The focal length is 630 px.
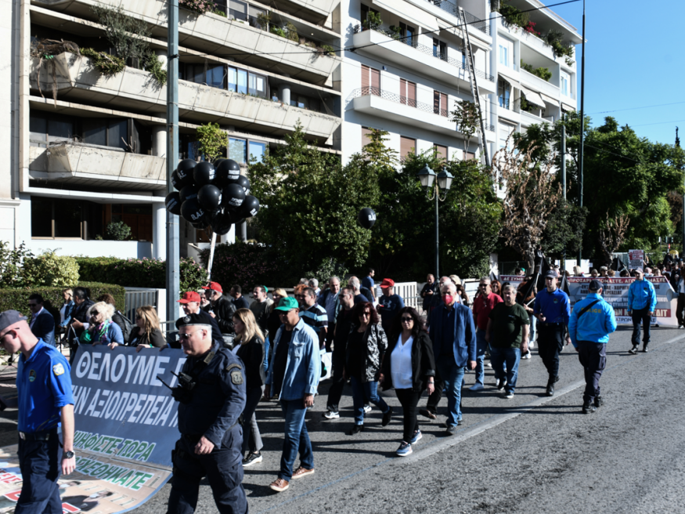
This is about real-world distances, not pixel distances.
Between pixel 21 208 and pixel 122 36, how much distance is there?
742 centimetres

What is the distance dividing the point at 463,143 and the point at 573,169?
7.51 metres

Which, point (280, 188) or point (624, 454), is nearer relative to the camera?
point (624, 454)

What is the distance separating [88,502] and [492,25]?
42.9 metres

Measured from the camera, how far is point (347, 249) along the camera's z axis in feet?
75.4

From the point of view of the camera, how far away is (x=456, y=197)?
25793 millimetres

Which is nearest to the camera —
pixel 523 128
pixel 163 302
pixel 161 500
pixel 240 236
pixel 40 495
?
pixel 40 495

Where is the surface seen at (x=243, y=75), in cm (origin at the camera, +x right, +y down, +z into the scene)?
(-453, -836, 2914)

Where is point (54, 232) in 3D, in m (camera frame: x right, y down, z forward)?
(-11.13, -0.95, 24.64)

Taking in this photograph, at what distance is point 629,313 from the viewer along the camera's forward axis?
16.8 m

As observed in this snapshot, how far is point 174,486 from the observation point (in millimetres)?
4124

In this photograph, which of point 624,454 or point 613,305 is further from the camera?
point 613,305

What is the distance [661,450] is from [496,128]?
38.6 meters

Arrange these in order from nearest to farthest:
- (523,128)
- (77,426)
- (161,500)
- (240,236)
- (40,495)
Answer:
(40,495), (161,500), (77,426), (240,236), (523,128)

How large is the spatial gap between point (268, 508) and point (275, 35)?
91.2 ft

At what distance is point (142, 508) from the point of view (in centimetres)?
530

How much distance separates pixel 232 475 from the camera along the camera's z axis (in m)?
4.07

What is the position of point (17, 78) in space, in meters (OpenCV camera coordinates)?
(-11.30, -6.20, 22.21)

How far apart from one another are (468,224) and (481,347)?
15.2m

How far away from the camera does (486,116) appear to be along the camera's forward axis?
42.2 metres

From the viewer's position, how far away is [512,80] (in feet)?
148

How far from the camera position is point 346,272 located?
78.0ft

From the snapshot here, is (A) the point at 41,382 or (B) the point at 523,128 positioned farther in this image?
(B) the point at 523,128
